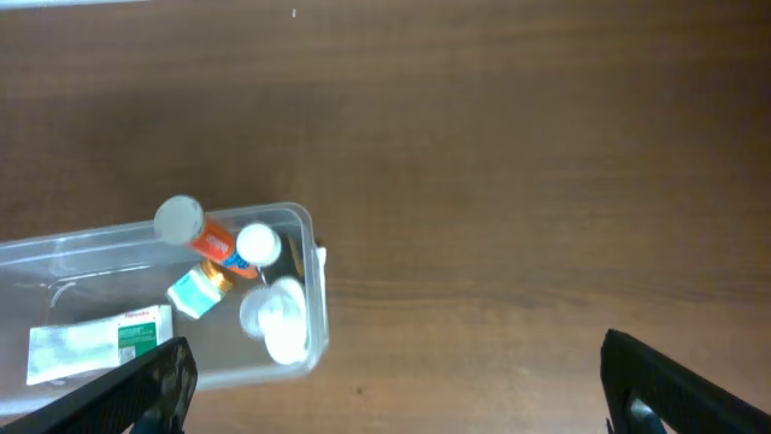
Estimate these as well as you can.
1. 5 cm: is the white cap at (258, 242) wider than that?
No
